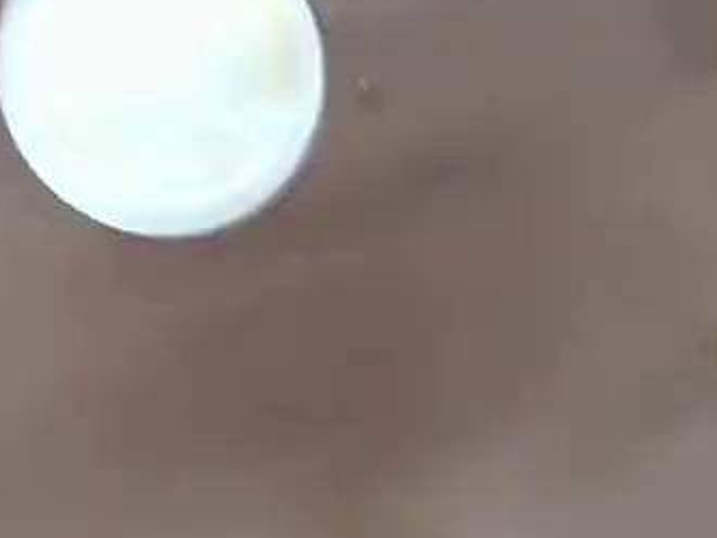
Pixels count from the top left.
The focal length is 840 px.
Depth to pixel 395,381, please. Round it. Approximately 23 in
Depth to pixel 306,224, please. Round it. Approximately 21 in
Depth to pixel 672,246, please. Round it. Approximately 23 in
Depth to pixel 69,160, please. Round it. Approximately 19 in
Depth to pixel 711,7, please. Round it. Approximately 21 in
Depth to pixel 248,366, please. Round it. Approximately 22 in
